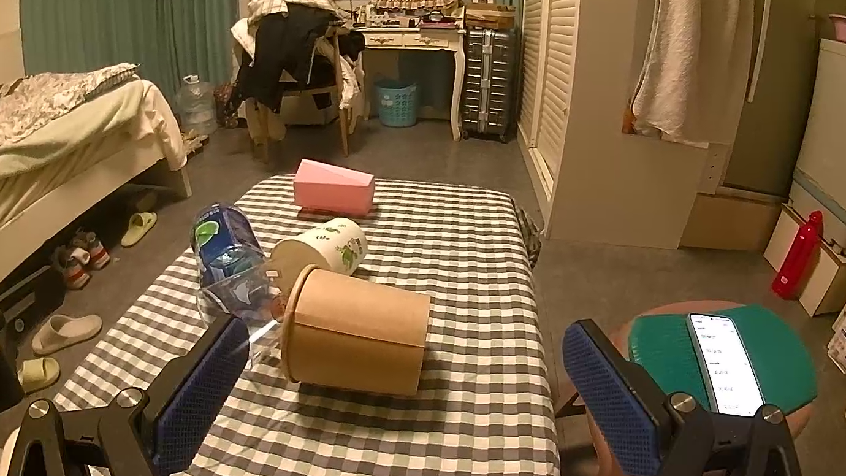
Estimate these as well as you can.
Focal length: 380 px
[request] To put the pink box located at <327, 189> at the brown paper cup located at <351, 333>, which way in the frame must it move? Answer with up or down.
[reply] down
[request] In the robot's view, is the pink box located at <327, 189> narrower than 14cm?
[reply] Yes
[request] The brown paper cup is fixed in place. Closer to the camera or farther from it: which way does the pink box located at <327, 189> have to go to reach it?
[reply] closer
